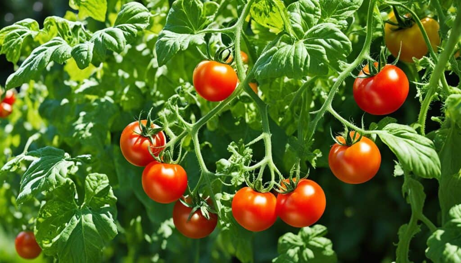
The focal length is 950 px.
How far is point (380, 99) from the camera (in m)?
0.861
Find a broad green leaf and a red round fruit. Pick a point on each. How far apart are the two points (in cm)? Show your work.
Broad green leaf: pixel (305, 54), depth: about 80.9 cm
Red round fruit: pixel (381, 90), depth: about 85.8 cm
Gap in the image plane: about 7.8 cm
Depth gap = 85.8 - 80.9 = 4.9 cm
Total distance = sqrt(gap in the image plane^2 + depth gap^2) = sqrt(7.8^2 + 4.9^2) = 9.2 cm
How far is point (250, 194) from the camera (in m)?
0.872
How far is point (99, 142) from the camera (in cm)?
111.6
